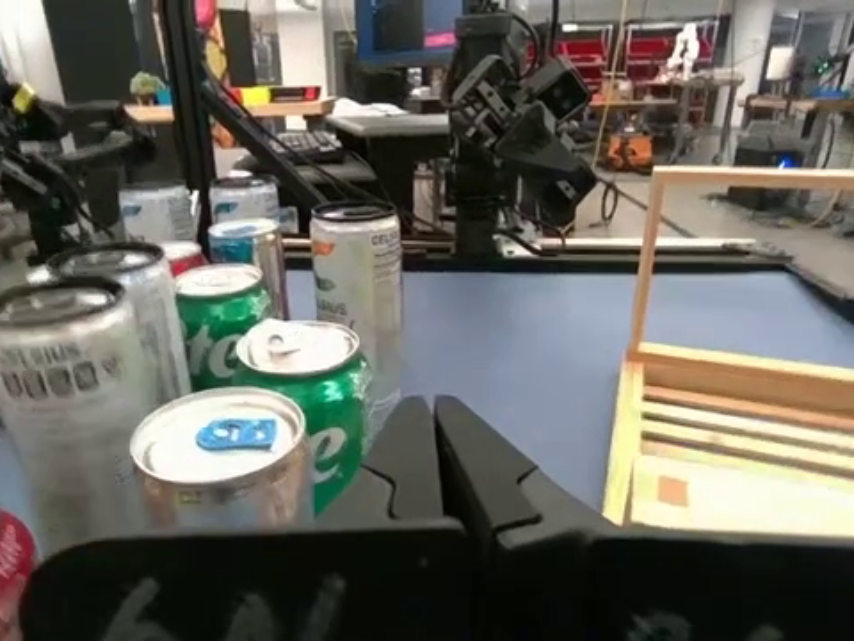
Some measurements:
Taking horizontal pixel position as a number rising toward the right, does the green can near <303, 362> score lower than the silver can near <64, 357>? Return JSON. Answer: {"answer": "no"}
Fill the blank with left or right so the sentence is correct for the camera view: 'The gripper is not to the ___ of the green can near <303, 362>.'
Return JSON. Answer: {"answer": "left"}
